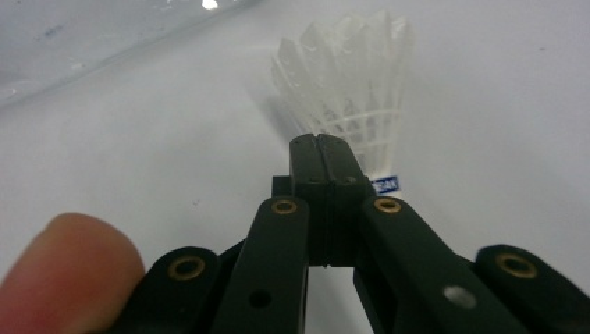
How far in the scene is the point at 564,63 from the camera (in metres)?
0.16

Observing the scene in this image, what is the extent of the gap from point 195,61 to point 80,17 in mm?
81

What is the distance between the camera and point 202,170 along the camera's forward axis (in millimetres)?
147

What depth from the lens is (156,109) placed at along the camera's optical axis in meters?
0.16

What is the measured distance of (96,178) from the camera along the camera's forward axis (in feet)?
0.48

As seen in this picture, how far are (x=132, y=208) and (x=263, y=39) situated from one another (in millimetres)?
113

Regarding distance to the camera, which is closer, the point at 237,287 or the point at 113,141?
the point at 237,287

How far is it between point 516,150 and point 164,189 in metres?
0.17

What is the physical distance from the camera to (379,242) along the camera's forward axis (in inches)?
2.59

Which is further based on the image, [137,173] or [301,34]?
[301,34]

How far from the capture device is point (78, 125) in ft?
0.52

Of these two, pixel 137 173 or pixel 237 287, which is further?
pixel 137 173

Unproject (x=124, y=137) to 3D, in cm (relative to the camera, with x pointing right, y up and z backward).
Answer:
(-8.7, 1.5, -15.4)

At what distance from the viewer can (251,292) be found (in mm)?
51

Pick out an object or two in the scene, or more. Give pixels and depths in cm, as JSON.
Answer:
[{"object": "white feather shuttlecock", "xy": [351, 84], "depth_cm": 15.0}]

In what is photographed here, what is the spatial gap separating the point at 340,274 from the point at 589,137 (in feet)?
0.46

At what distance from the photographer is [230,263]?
2.64 inches

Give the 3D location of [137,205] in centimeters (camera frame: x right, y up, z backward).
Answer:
(-7.4, -1.8, -14.2)
